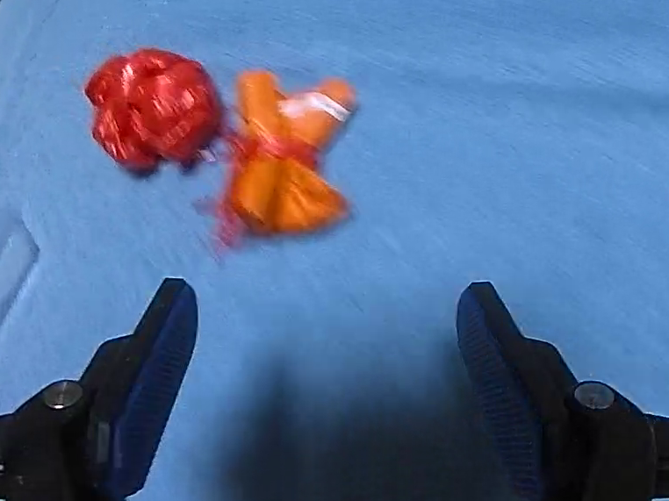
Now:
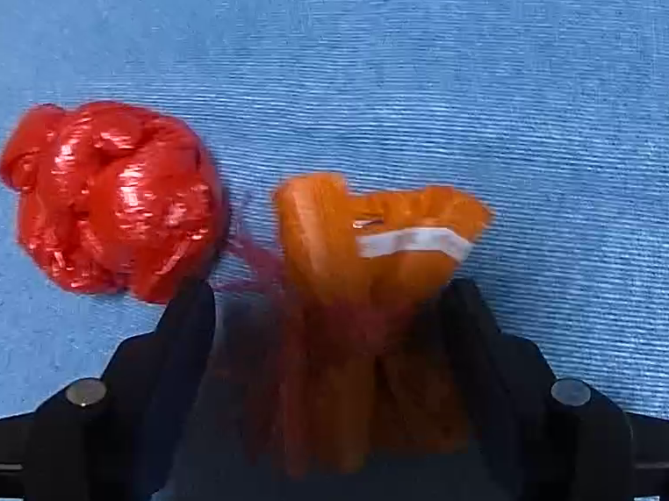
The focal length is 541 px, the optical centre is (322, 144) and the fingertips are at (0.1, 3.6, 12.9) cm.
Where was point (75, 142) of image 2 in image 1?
[134, 66]
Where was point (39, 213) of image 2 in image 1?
[107, 111]
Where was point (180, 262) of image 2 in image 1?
[191, 131]
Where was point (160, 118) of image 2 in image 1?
[184, 57]
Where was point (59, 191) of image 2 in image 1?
[121, 93]
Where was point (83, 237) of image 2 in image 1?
[134, 123]
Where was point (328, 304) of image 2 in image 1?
[258, 134]
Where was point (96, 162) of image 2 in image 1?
[145, 76]
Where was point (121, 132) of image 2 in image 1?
[161, 60]
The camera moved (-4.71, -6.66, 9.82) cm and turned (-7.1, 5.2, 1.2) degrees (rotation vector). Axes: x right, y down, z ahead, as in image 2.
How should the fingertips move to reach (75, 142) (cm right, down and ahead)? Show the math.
Match in image 1: (134, 66)
Lens distortion: significant, but it mostly cancels in the depth
With the camera's turn undone = (134, 66) rotated by (7.1, -5.2, -1.2) degrees = (69, -4)
Shift in y = -4 − 142 = -146 px
Pixels from centre = -4 − 144 = -148 px
Depth = (focal length × move down − pixels from centre × move ahead) / shift = (541 × (-6.66) − (-148) × 9.82) / (-146) = (-3603.06 − (-1453.36)) / (-146) = -2149.7 / (-146) = 14.7 cm
Right of the camera ≈ -7.3 cm
Down from the camera ≈ -0.1 cm
Offset = (right, down, depth) − fingertips = (-7.3, -0.1, 14.7) − (0.1, 3.6, 12.9) = (-7.4, -3.7, 1.8) cm
Between the fingers? no
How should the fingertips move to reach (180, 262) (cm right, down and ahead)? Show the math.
Match in image 1: (191, 131)
Lens distortion: small
With the camera's turn undone = (191, 131) rotated by (7.1, -5.2, -1.2) degrees = (135, 65)
Shift in y = 65 − 262 = -197 px
Pixels from centre = 65 − 144 = -79 px
Depth = (focal length × move down − pixels from centre × move ahead) / shift = (541 × (-6.66) − (-79) × 9.82) / (-197) = (-3603.06 − (-775.78)) / (-197) = -2827.28 / (-197) = 14.4 cm
Right of the camera ≈ -3.9 cm
Down from the camera ≈ 3.3 cm
Offset = (right, down, depth) − fingertips = (-3.9, 3.3, 14.4) − (0.1, 3.6, 12.9) = (-4.0, -0.3, 1.5) cm
Between the fingers? maybe
